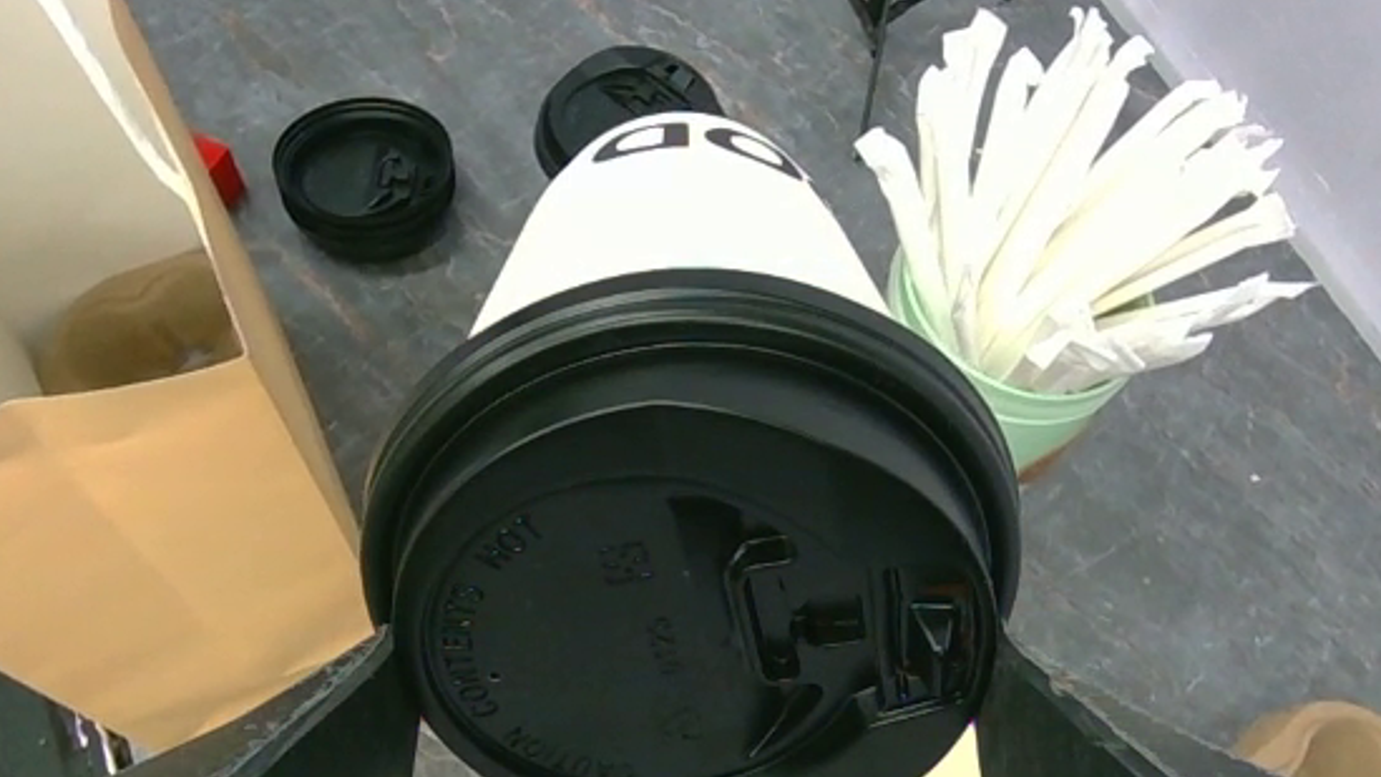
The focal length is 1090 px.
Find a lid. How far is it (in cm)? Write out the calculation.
Position in the image: (693, 544)
Endpoints: (366, 553), (1017, 553)
Size in the image = 1017 - 366 = 651 px
Actual size ≈ 8.4 cm
Depth = focal length * actual size / size in the image = 1090 * 8.4 / 651 = 14.1 cm
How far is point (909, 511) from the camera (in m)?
0.13
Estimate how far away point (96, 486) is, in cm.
28.1
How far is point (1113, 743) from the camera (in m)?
0.10
